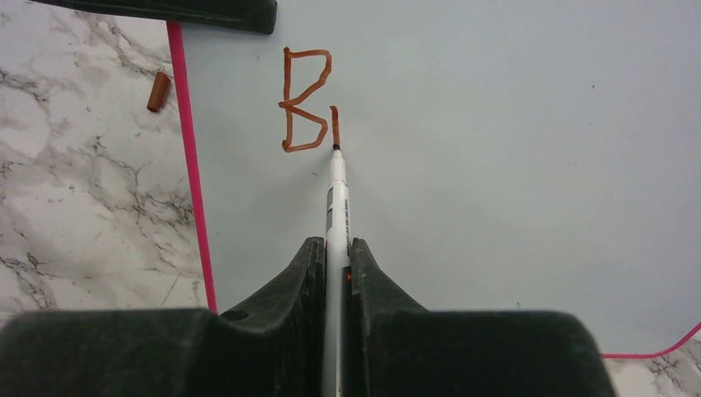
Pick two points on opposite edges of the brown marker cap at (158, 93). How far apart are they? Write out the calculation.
Actual size ≈ 4.3 cm
Opposite edges: (154, 112), (165, 72)
Apparent size = √((165 - 154)² + (112 - 72)²) = 41 px
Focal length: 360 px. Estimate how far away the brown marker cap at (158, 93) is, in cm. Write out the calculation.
Distance = focal length · actual size / apparent size = 360 · 4.3 / 41 = 37.8 cm
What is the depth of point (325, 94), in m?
0.178
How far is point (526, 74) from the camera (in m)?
0.177
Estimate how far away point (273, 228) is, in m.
0.225
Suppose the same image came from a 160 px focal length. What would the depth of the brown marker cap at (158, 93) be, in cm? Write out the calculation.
Distance = focal length · actual size / apparent size = 160 · 4.3 / 41 = 16.8 cm
